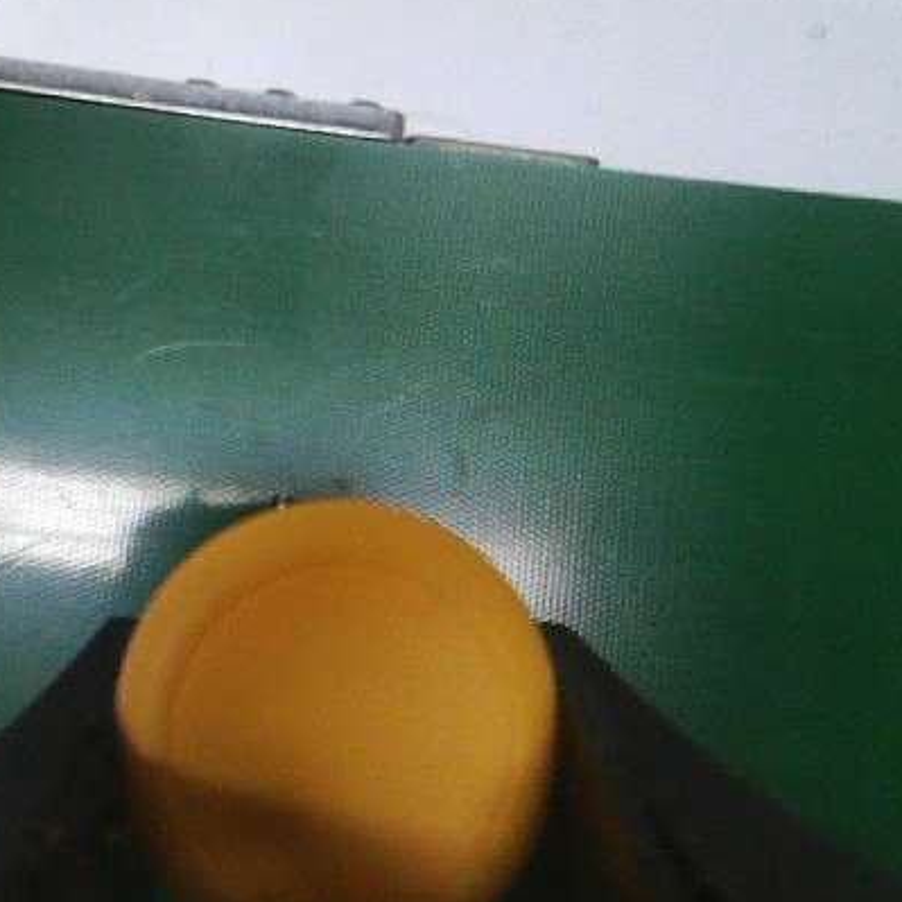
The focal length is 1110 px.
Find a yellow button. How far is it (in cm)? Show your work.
Location: (337, 688)
Endpoints: (125, 736), (552, 736)
Size in pixels = 552 − 125 = 427 px
Physical size ≈ 3.9 cm
Depth = focal length × physical size / size in pixels = 1110 × 3.9 / 427 = 10.1 cm
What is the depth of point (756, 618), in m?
0.178
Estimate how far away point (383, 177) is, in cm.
18.2
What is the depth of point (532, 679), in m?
0.105
